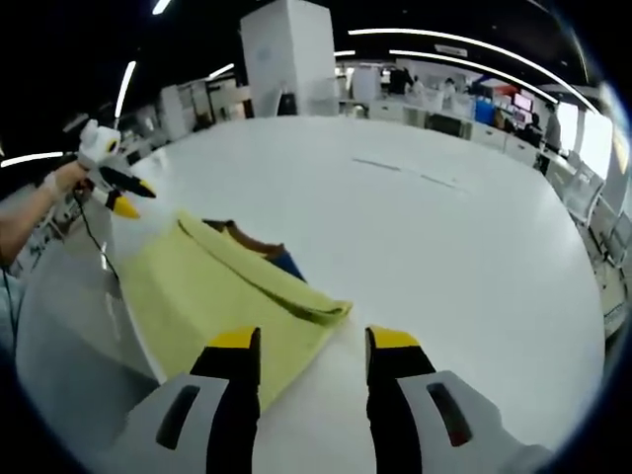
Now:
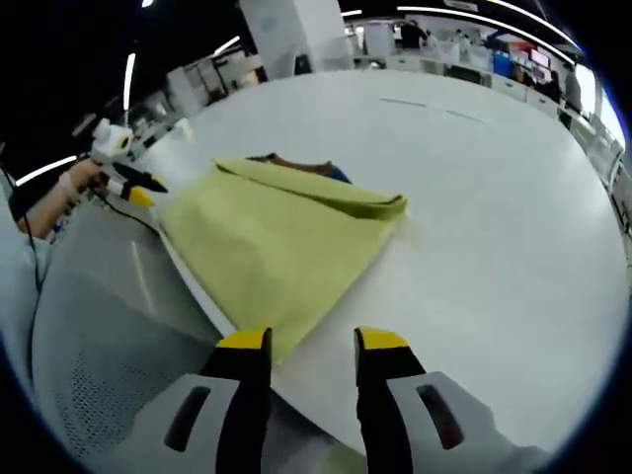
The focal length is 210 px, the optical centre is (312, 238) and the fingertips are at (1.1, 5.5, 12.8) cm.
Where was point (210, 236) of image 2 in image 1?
[162, 306]
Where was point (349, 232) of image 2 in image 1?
[289, 332]
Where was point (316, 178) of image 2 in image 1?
[267, 266]
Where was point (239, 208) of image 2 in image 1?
[190, 283]
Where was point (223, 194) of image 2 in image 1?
[178, 259]
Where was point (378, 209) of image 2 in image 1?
[318, 316]
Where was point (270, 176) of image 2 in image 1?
[224, 250]
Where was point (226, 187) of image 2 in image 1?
[182, 251]
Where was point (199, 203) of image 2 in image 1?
[156, 265]
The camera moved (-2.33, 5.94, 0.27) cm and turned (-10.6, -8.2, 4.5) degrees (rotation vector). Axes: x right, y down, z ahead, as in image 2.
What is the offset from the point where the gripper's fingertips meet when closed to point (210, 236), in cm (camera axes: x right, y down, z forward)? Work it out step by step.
Same point in image 1: (162, 306)
Lens distortion: too large to triangulate
Depth by eye ≈ 22.4 cm
Right of the camera ≈ -11.8 cm
Down from the camera ≈ -0.2 cm
Offset = (right, down, depth) - fingertips = (-11.8, -0.2, 22.4) - (1.1, 5.5, 12.8) = (-12.9, -5.7, 9.6) cm
Between the fingers? no
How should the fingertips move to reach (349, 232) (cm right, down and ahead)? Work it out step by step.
Same point in image 1: (289, 332)
Lens distortion: too large to triangulate
Depth by eye ≈ 18.7 cm
Right of the camera = (x - centre x) * depth / focal length = (349 - 312) * 18.7 / 210 = 3.3 cm
Down from the camera = (y - centre y) * depth / focal length = (232 - 238) * 18.7 / 210 = -0.5 cm
Offset = (right, down, depth) - fingertips = (3.3, -0.5, 18.7) - (1.1, 5.5, 12.8) = (2.2, -6.0, 5.9) cm
Between the fingers? no
